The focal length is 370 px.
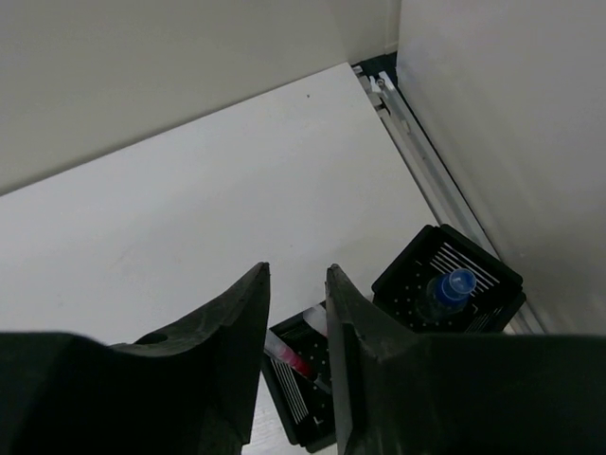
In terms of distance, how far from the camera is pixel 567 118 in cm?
25.4

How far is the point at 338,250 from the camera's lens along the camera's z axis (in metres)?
0.40

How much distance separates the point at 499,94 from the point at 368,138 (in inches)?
6.16

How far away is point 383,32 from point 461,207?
0.24 m

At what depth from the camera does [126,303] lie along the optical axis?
403mm

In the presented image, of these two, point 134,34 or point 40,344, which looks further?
point 134,34

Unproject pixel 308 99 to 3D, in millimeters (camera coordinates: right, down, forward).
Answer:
(-4, -160, 472)

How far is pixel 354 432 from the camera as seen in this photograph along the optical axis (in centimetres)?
6.6

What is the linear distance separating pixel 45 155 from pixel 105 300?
0.20 m

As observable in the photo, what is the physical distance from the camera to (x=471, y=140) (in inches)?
15.55

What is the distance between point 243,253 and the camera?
1.338 ft

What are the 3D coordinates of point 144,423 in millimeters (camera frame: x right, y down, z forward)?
(-21, 25, 47)

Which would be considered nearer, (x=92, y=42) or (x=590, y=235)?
(x=590, y=235)

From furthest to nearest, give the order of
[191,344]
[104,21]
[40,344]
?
1. [104,21]
2. [191,344]
3. [40,344]

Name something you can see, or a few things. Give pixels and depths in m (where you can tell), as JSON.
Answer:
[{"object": "metal rail", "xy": [425, 161], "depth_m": 0.477}, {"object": "red pen", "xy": [294, 359], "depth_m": 0.276}, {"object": "blue-capped clear bottle", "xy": [456, 283]}]

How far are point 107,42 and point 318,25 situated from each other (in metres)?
0.22

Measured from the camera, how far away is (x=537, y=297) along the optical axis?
384 mm

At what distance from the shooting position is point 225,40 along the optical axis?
0.39 metres
